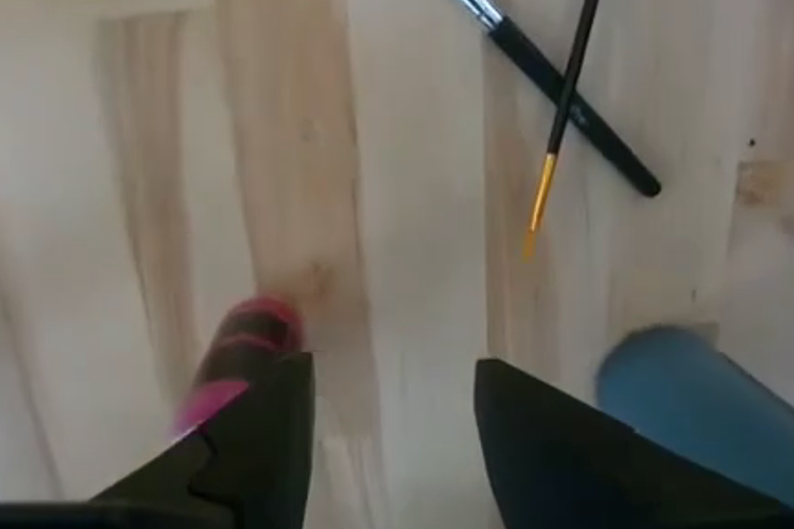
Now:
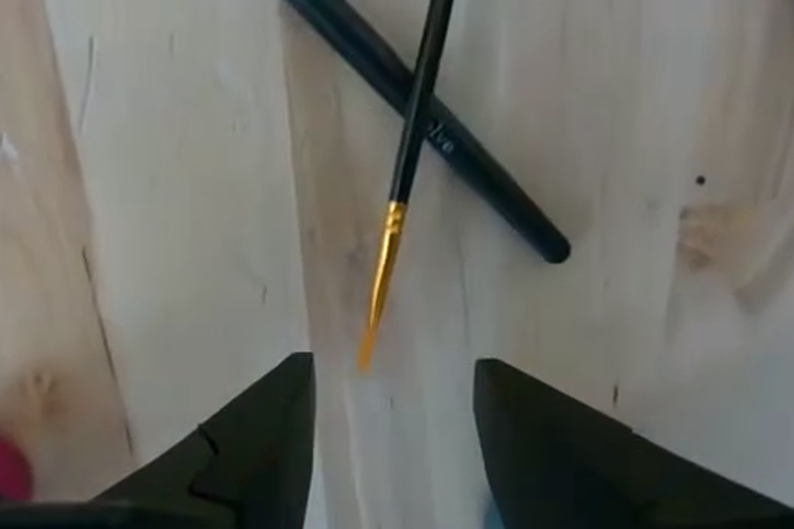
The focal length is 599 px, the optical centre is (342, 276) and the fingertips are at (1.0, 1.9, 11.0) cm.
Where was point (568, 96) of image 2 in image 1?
[659, 88]
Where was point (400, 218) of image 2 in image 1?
[551, 164]
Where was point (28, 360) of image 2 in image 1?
[312, 257]
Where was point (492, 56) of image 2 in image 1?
[610, 62]
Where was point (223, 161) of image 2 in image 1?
[442, 130]
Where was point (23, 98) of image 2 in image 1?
[328, 97]
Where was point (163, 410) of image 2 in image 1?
[389, 292]
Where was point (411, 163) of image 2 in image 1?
[561, 130]
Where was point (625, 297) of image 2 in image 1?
[698, 224]
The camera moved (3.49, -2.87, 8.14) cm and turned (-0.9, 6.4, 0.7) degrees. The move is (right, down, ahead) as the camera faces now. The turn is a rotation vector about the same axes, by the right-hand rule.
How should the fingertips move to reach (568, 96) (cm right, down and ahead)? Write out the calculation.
Same point in image 1: (659, 88)
Lens distortion: small
Corrected for the turn = (659, 88) rotated by (0.9, -6.4, -0.7) degrees = (577, 84)
Parallax in y = 84 − 96 = -12 px
Pixels from centre = 84 − 276 = -192 px
Depth = (focal length × move down − pixels from centre × move ahead) / parallax = (599 × (-2.87) − (-192) × 8.14) / (-12) = (-1719.13 − (-1562.88)) / (-12) = -156.25 / (-12) = 13.0 cm
Right of the camera = (x − centre x) × depth / focal length = (568 − 342) × 13.0 / 599 = 4.9 cm
Down from the camera = (y − centre y) × depth / focal length = (96 − 276) × 13.0 / 599 = -3.9 cm
From the fingertips = (right, down, depth) − fingertips = (4.9, -3.9, 13.0) − (1.0, 1.9, 11.0) = (3.9, -5.8, 2.0) cm
Between the fingers? no
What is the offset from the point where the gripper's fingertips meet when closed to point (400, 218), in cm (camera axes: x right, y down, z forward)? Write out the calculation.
Same point in image 1: (551, 164)
Lens distortion: small
Corrected for the turn = (551, 164) rotated by (0.9, -6.4, -0.7) degrees = (478, 156)
Parallax in x = 478 − 400 = 78 px
Pixels from centre = 478 − 342 = 136 px
Depth = (focal length × move right − pixels from centre × move ahead) / parallax = (599 × 3.49 − 136 × 8.14) / 78 = (2090.51 − 1107.04) / 78 = 983.47 / 78 = 12.6 cm
Right of the camera = (x − centre x) × depth / focal length = (400 − 342) × 12.6 / 599 = 1.2 cm
Down from the camera = (y − centre y) × depth / focal length = (218 − 276) × 12.6 / 599 = -1.2 cm
From the fingertips = (right, down, depth) − fingertips = (1.2, -1.2, 12.6) − (1.0, 1.9, 11.0) = (0.2, -3.1, 1.6) cm
Between the fingers? no
